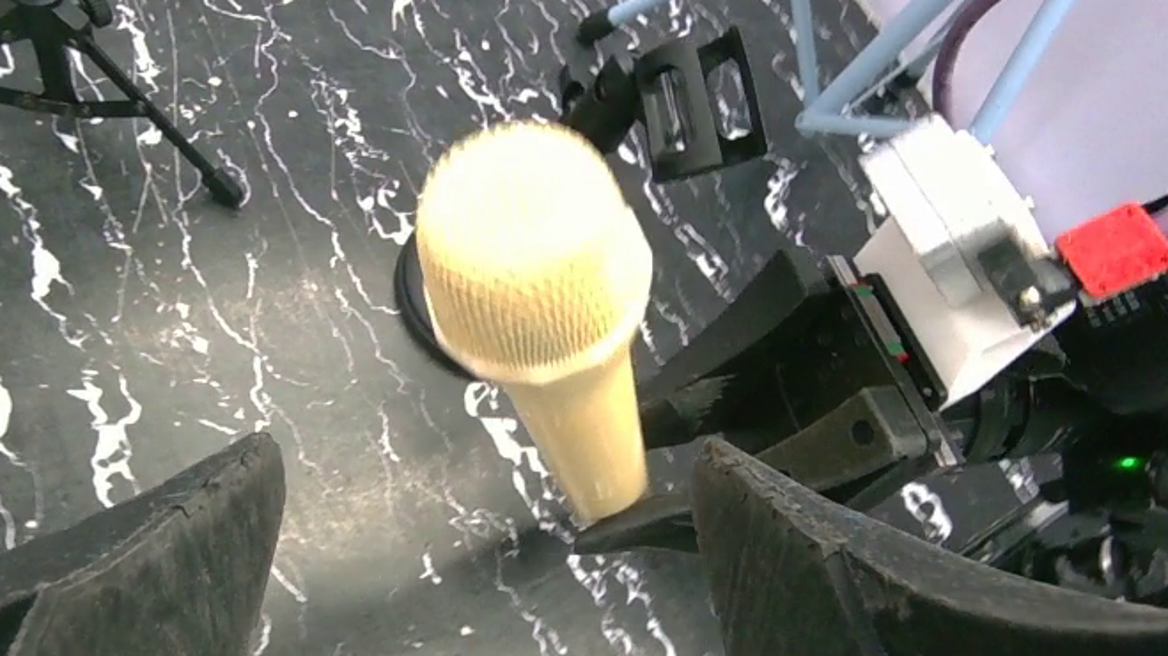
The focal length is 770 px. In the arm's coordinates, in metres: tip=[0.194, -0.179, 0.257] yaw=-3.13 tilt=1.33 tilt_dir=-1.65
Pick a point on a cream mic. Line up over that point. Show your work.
Cream mic: pixel (534, 249)
Going straight down, the gripper lands at: (314, 610)
Error right in the picture ≈ -0.001 m
Error up in the picture ≈ 0.030 m
Picture right, in the arm's axes = (cos(yaw), sin(yaw)) = (cos(-3.13), sin(-3.13)) = (-1.000, -0.012)
Picture up, in the arm's axes = (-sin(yaw), cos(yaw)) = (0.012, -1.000)
Move = error right · picture right + error up · picture up = -0.001 · (-1.000, -0.012) + 0.030 · (0.012, -1.000) = (0.001, -0.030) m
Goal = tip + move = (0.194, -0.179) + (0.001, -0.030) = (0.195, -0.209) m
Length of the move = √(0.001² + (-0.030)²) = 0.030 m
Lined up already (within 0.02 m)? 0.030 ≥ 0.02, so no
